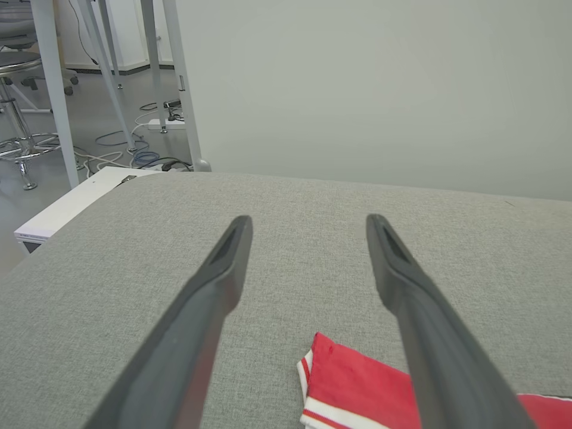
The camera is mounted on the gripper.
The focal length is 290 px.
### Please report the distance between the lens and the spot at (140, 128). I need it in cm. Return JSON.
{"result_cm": 167.5}

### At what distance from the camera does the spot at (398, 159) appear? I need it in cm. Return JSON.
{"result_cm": 65.6}

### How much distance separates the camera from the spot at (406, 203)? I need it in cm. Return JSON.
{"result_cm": 41.2}

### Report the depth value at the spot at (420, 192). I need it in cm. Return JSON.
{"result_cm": 45.1}

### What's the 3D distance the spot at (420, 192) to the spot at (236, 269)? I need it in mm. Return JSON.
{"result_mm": 437}

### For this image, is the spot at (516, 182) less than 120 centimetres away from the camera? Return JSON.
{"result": true}

